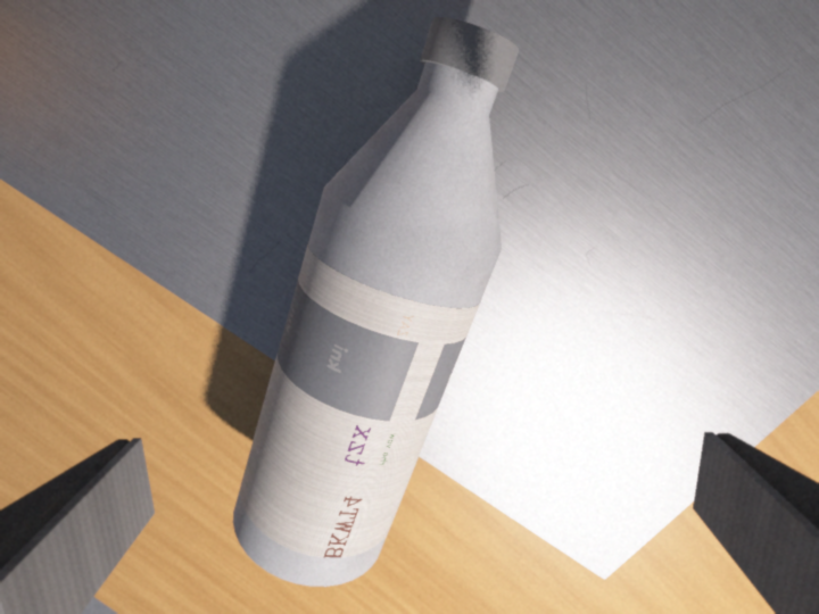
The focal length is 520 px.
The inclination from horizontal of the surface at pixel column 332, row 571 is 24°.
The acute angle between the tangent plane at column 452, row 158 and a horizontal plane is 30°.
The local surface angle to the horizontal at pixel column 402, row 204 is 29°.
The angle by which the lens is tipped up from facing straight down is 18°.
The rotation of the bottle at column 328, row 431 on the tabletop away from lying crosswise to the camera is 71°.
